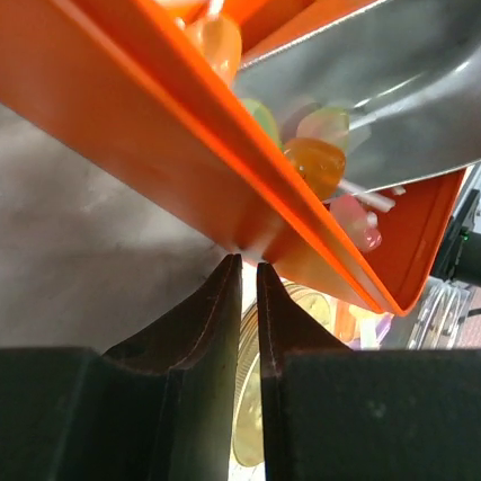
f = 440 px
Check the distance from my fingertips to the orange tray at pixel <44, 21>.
About 108 millimetres

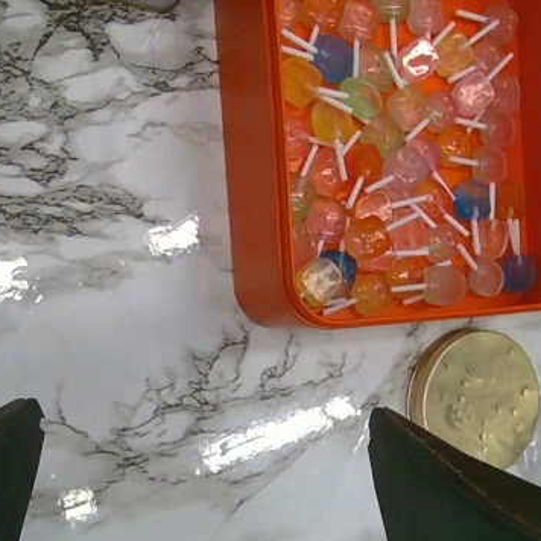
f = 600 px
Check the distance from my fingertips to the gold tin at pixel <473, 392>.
About 226 millimetres

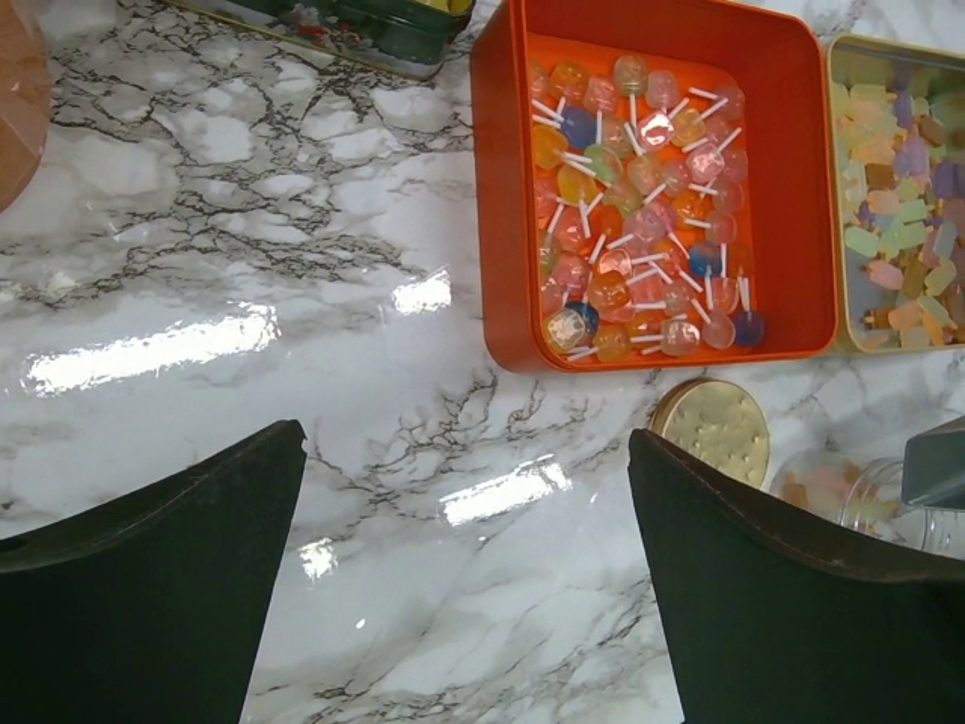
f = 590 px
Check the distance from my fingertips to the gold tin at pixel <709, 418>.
About 236 millimetres

